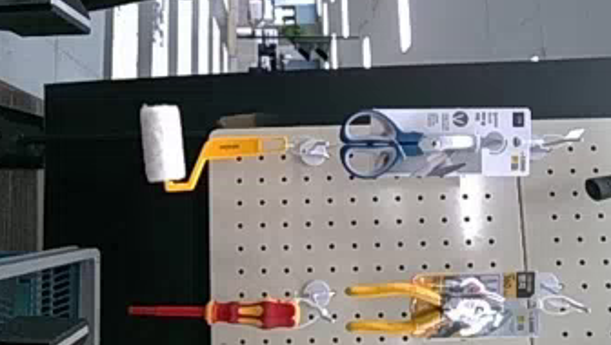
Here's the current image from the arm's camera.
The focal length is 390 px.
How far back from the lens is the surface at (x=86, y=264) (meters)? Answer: about 0.416 m
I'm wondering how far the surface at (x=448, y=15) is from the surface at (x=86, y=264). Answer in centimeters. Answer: about 310.8 cm
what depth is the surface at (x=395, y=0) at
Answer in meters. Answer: about 3.506 m
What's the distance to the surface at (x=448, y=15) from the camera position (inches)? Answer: about 116.4 in
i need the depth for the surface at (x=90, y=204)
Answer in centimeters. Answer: about 54.9 cm
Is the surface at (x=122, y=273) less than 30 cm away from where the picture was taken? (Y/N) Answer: N
